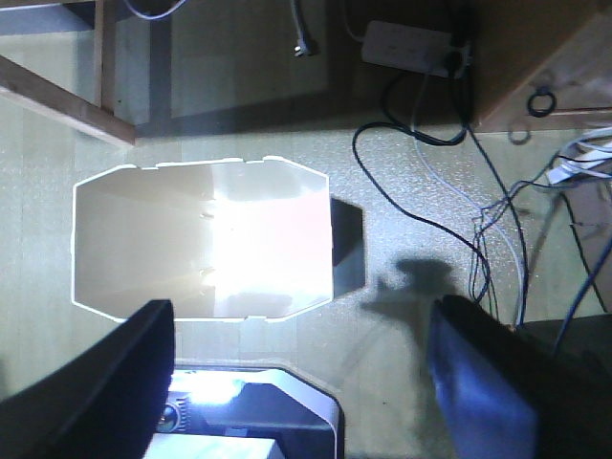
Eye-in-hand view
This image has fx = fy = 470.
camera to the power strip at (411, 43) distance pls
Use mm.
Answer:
985 mm.
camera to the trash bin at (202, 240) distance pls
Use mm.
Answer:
910 mm.
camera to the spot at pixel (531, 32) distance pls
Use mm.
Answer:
684 mm.
